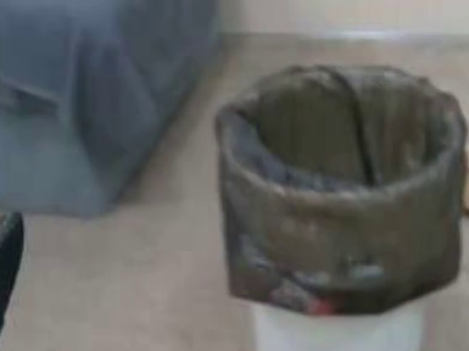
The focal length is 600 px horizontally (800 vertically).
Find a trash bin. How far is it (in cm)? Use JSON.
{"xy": [340, 157], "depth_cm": 76.5}
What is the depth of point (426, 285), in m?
0.606
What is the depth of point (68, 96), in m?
0.934
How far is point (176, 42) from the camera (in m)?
1.198
